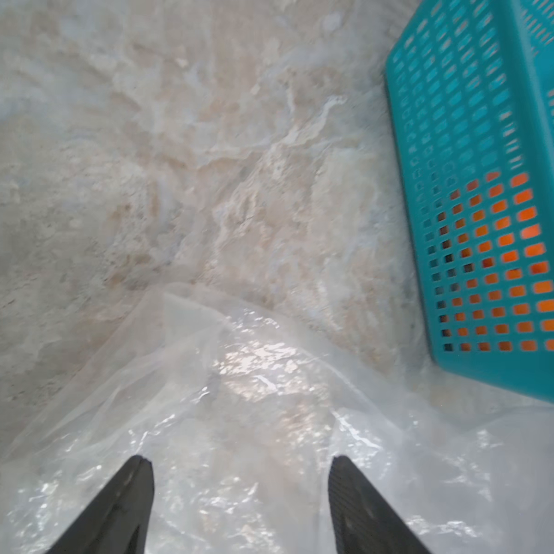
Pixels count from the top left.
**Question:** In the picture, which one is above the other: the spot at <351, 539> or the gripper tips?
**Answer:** the gripper tips

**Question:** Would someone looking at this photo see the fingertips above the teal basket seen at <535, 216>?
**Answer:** no

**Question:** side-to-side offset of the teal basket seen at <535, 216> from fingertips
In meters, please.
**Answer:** 0.169 meters right

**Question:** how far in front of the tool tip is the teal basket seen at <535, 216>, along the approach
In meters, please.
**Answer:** 0.115 meters

